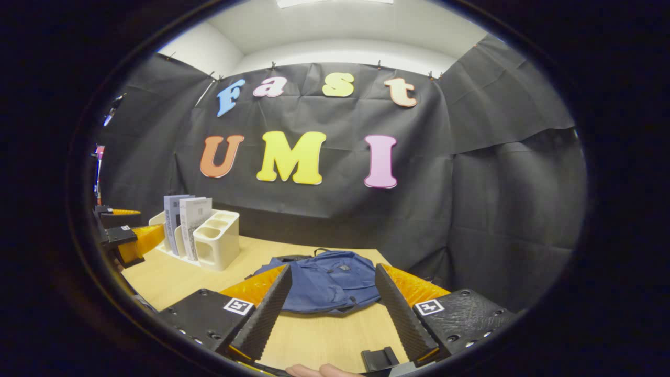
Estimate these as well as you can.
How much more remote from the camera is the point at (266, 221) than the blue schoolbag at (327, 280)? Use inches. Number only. 16.4
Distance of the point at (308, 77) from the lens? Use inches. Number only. 32.5
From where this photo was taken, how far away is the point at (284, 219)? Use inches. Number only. 32.7
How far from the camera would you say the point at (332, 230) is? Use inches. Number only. 32.8
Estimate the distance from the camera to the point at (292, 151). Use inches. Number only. 32.9
